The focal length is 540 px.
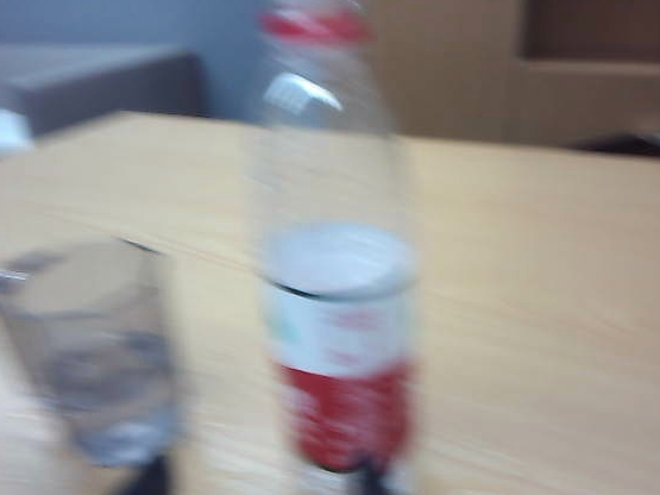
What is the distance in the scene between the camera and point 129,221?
599 millimetres

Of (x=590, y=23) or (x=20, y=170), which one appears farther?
(x=590, y=23)

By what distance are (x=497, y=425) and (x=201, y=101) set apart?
84.41 inches

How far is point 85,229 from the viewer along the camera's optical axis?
0.583 m

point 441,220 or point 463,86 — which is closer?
point 441,220

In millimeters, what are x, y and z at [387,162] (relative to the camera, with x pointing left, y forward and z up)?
(-21, 201, 31)

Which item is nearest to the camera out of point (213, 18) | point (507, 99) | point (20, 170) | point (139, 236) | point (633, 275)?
point (633, 275)

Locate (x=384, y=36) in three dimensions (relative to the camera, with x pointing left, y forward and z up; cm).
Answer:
(-14.4, 144.8, 55.7)

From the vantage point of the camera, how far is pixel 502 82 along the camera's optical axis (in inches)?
53.77

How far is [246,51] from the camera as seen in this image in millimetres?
2081

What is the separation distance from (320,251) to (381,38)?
1.380 m

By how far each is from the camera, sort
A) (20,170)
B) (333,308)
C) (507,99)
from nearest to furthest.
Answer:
1. (333,308)
2. (20,170)
3. (507,99)

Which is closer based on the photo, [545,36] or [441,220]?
[441,220]

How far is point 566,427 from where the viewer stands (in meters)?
0.317

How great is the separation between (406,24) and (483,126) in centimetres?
33.0

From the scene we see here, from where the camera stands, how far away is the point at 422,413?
0.328 metres

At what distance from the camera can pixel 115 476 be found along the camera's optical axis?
286mm

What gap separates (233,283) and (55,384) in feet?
0.710

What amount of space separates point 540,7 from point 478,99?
1.278 feet

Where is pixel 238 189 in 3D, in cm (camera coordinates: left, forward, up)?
(11.7, 69.2, 7.4)

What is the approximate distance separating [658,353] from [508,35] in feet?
3.702

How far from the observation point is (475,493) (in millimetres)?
276

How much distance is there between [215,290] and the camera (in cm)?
46.0
